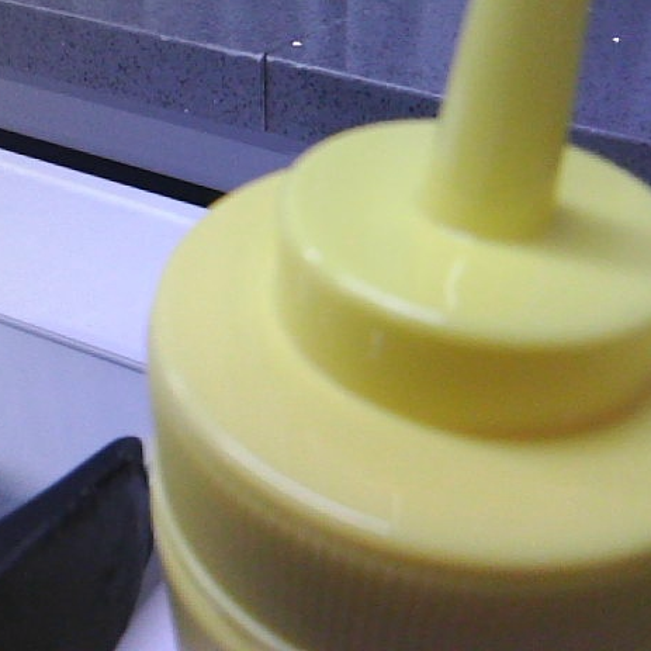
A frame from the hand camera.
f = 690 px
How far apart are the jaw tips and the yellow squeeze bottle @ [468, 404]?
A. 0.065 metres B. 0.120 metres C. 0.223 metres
A.
